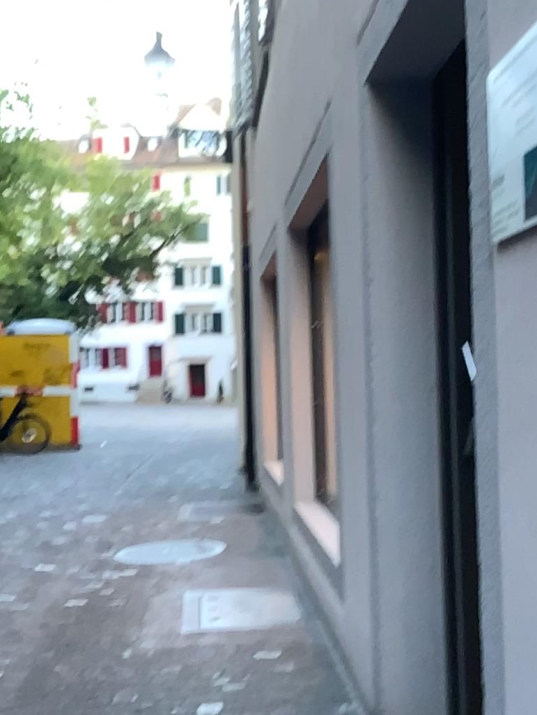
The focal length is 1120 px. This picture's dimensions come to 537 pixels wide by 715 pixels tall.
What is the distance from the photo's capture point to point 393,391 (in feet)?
11.7

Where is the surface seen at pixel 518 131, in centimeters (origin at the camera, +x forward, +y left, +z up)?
(176, -39, 36)

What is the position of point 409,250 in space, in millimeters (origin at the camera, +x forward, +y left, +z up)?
(3510, -439, 334)

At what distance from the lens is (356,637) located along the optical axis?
13.1 feet

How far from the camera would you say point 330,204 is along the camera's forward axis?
162 inches

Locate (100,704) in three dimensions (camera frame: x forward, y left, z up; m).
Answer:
(4.18, 0.63, -1.31)

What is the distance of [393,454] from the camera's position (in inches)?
140

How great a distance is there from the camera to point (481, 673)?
2018 mm

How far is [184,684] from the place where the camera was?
4.39 meters

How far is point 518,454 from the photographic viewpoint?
180cm

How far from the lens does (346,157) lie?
3.84m

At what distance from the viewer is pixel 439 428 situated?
3.41m
